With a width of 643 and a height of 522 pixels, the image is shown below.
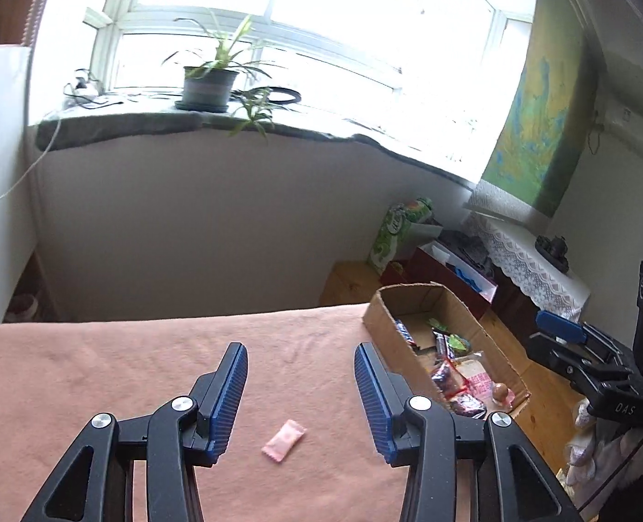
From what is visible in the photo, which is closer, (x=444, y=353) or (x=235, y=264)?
(x=444, y=353)

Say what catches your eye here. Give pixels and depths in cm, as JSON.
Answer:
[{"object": "pink candy", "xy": [284, 441], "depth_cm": 24.0}, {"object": "cardboard box", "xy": [392, 343], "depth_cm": 35.7}, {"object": "brown blanket", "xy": [99, 376], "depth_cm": 21.8}]

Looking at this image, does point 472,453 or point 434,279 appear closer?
point 472,453

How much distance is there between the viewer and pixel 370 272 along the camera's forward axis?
1050 mm

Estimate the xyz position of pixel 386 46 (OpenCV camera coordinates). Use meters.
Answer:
(0.419, -1.298, 1.319)

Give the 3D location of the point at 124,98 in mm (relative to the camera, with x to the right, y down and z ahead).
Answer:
(-628, -550, 650)

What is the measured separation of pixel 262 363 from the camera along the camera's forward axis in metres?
0.316

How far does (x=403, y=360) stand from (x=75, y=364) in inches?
15.75

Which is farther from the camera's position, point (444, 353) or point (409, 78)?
point (409, 78)

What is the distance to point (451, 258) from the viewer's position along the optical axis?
0.978m

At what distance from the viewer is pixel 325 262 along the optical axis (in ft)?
3.303

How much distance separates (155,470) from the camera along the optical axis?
0.143ft

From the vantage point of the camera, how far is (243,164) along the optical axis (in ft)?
2.165

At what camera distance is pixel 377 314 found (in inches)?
15.37

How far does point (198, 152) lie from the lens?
1.925 ft

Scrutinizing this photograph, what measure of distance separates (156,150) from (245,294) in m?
0.554

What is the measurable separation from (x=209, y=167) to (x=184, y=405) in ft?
2.152

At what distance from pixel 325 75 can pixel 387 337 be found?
1.469 meters
